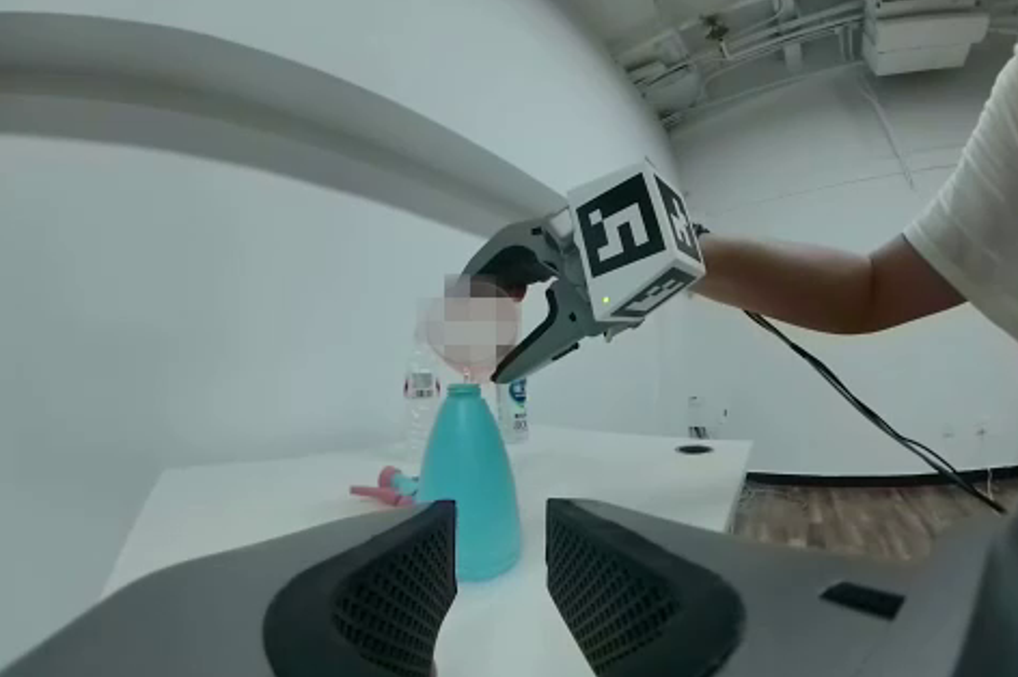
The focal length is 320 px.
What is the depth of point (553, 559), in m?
0.10
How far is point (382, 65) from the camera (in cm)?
55.4
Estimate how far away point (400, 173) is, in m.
0.75
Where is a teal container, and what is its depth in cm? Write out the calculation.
Position in the image: (466, 468)
Edges: (416, 493), (509, 473)
Size in pixels = √((509 - 416)² + (493 - 473)²) = 95 px
True size ≈ 6.8 cm
Distance = focal length × true size / size in pixels = 320 × 6.8 / 95 = 22.9 cm
